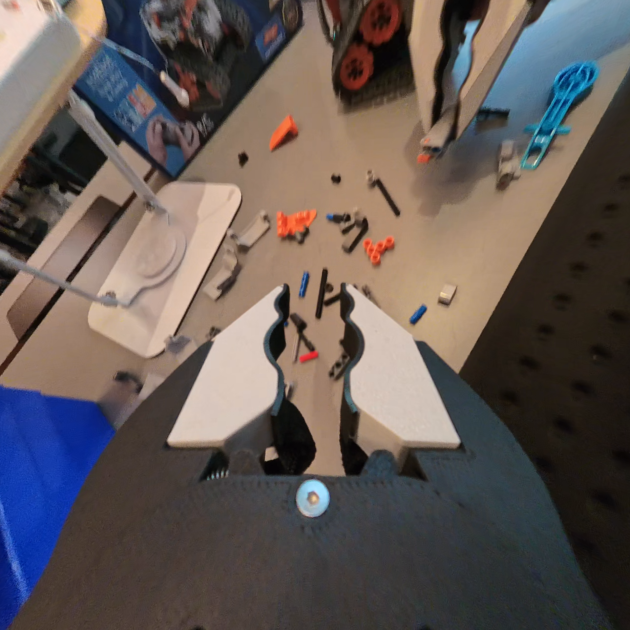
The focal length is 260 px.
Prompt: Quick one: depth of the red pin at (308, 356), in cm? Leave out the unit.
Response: 21.3

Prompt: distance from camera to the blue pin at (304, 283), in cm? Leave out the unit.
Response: 23.8

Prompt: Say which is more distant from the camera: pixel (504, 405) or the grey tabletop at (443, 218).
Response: grey tabletop at (443, 218)

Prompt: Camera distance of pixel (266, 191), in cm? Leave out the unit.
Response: 30.7

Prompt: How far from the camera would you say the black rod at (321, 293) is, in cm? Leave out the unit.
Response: 22.8

